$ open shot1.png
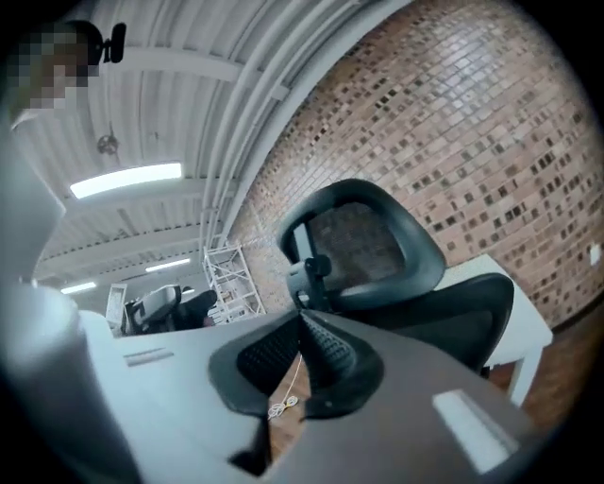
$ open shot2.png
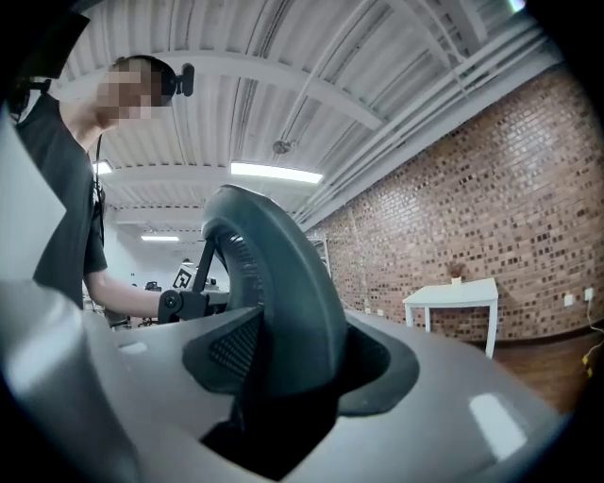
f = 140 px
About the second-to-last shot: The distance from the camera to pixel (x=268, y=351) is 7.0 cm.
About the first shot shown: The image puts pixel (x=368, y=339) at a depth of 6.3 cm.
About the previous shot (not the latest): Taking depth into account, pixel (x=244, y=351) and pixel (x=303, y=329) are 4.9 cm apart.
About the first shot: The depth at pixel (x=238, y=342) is 6.2 cm.
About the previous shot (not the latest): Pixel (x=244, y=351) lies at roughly 5.7 cm from the camera.
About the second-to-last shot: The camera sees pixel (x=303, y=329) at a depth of 9.4 cm.
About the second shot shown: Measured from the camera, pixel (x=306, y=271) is 7.6 cm away.
